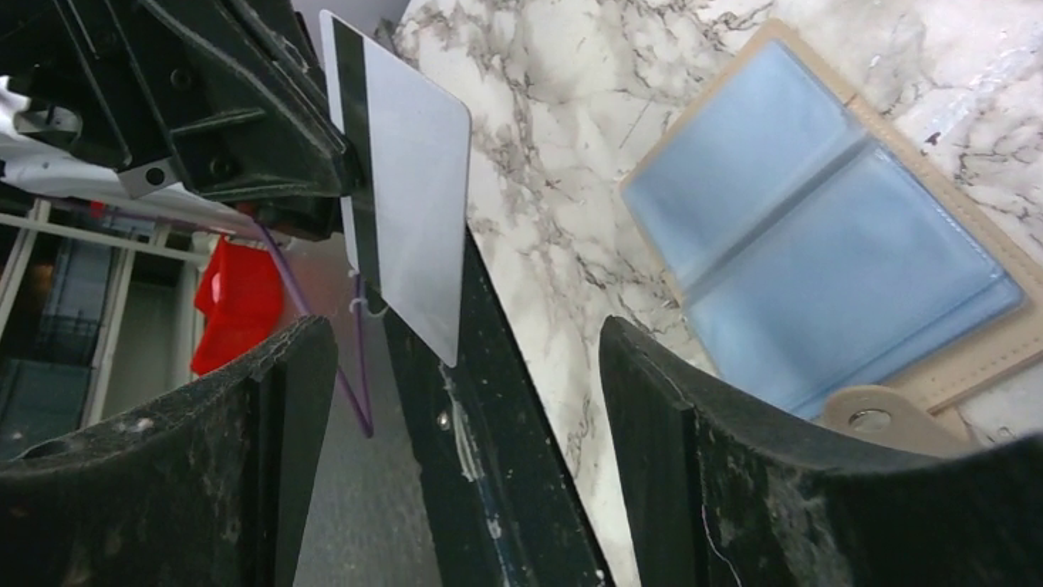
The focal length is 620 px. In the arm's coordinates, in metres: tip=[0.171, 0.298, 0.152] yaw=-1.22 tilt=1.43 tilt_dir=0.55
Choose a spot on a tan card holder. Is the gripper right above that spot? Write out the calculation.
Tan card holder: at (1042, 327)
Going straight down, the gripper lands at: (786, 398)
Gap right in the image ~ 0.077 m
Gap up in the image ~ 0.005 m
Image right, in the arm's axes = (cos(yaw), sin(yaw)) = (cos(-1.22), sin(-1.22)) = (0.344, -0.939)
Image up, in the arm's axes = (-sin(yaw), cos(yaw)) = (0.939, 0.344)
Move = gap right * image right + gap up * image up = 0.077 * (0.344, -0.939) + 0.005 * (0.939, 0.344) = (0.031, -0.071) m
Goal = tip + move = (0.171, 0.298) + (0.031, -0.071) = (0.202, 0.227) m
Distance to move = sqrt(0.031**2 + (-0.071)**2) = 0.077 m
Lined up (within 0.02 m)? 0.077 >= 0.02, so no
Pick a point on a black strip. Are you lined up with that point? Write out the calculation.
Black strip: at (351, 53)
Going straight down, the gripper lands at: (786, 398)
Gap right in the image ~ 0.017 m, after correcting for the viewing angle (in raw pixels, the point is left of the landing spot)
Gap up in the image ~ 0.051 m
Image right, in the arm's axes = (cos(yaw), sin(yaw)) = (cos(-1.22), sin(-1.22)) = (0.344, -0.939)
Image up, in the arm's axes = (-sin(yaw), cos(yaw)) = (0.939, 0.344)
Move = gap right * image right + gap up * image up = 0.017 * (0.344, -0.939) + 0.051 * (0.939, 0.344) = (0.054, 0.002) m
Goal = tip + move = (0.171, 0.298) + (0.054, 0.002) = (0.225, 0.300) m
Distance to move = sqrt(0.054**2 + 0.002**2) = 0.054 m
Lined up (within 0.02 m)? 0.054 >= 0.02, so no
